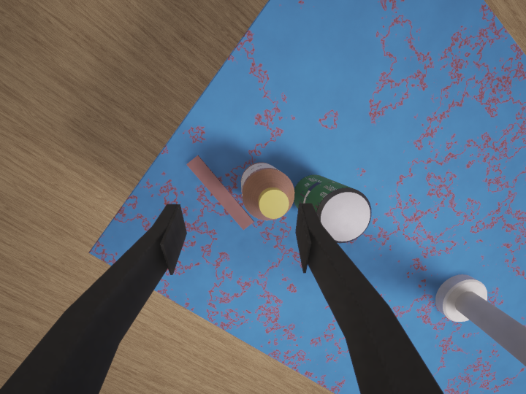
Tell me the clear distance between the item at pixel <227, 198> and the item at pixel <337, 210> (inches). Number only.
3
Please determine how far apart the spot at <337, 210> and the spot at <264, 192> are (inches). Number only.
3
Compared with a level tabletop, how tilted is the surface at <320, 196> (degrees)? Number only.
89
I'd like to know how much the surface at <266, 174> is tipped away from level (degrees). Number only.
57
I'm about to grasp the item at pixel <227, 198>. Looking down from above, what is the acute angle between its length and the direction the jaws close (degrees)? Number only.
52
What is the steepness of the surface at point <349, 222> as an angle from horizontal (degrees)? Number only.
0
